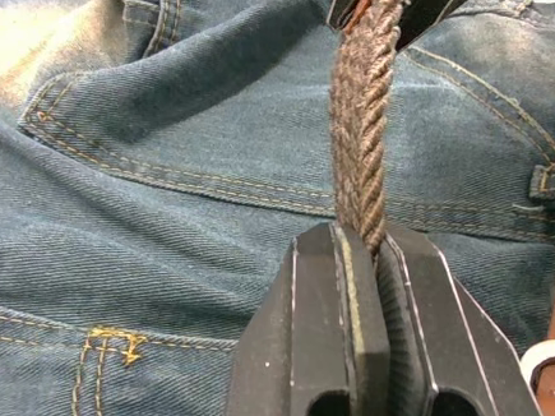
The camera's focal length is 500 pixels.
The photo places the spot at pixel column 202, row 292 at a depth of 16cm.
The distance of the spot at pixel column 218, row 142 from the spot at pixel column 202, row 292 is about 8cm.
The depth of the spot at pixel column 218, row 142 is 21cm.
